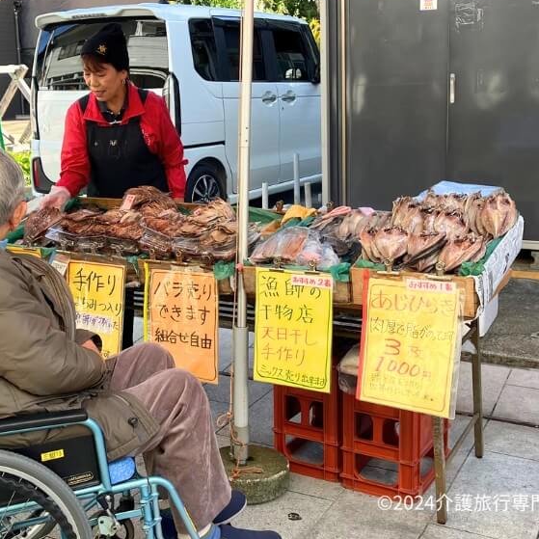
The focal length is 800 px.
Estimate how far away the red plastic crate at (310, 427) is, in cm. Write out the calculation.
Endpoints: (306, 390), (306, 476)
Physical size: about 34.4 cm
Apparent size = 476 - 390 = 86 px
Distance = focal length * physical size / apparent size = 800 * 34.4 / 86 = 320.0 cm
